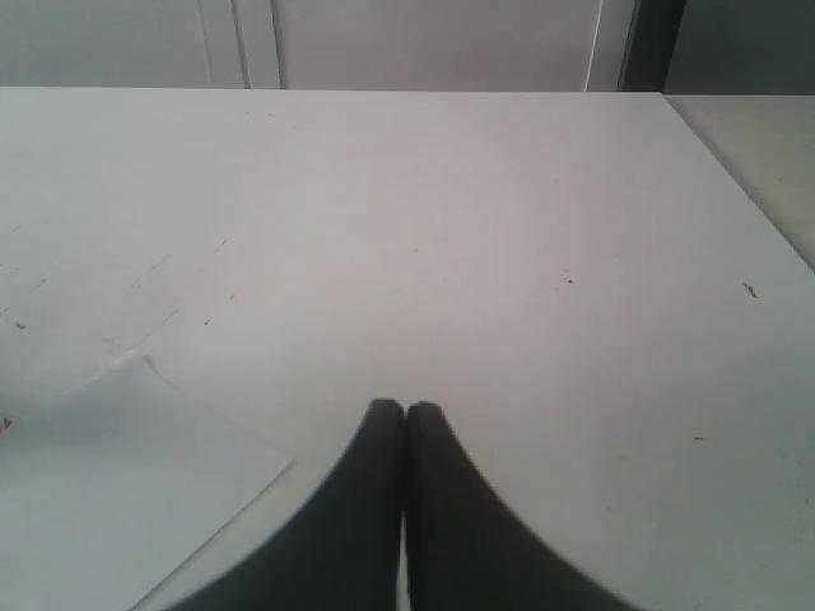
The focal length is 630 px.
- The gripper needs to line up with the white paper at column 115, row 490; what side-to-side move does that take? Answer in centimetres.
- Left 13.3 cm
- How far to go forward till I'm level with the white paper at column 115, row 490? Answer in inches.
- 5.6 in
